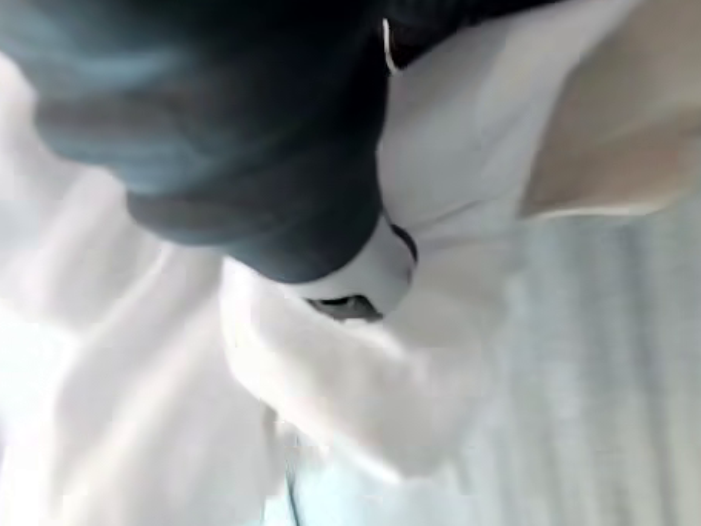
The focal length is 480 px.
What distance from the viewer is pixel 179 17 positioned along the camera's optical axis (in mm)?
94

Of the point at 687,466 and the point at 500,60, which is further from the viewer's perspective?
the point at 687,466

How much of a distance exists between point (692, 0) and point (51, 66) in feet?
0.77

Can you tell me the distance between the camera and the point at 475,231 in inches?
5.78

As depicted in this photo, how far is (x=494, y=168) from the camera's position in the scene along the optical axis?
0.449 feet

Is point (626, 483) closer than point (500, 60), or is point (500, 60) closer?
point (500, 60)

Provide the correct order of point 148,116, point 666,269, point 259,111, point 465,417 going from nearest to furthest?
point 148,116
point 259,111
point 465,417
point 666,269

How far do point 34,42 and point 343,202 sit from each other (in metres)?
0.06

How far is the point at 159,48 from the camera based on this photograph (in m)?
0.10

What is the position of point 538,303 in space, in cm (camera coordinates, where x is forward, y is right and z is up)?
(73.4, 28.6, -6.1)

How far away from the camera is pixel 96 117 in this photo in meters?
0.09

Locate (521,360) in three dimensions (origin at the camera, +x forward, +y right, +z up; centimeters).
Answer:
(78.3, 27.7, -15.7)

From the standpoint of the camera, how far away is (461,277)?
15.0 centimetres

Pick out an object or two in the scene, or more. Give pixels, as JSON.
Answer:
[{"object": "white fabric", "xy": [352, 379]}]

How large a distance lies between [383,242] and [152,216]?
2.16 inches

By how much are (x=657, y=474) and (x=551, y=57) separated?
2.368 feet

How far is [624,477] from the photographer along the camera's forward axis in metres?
0.69

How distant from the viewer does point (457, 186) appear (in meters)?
0.14
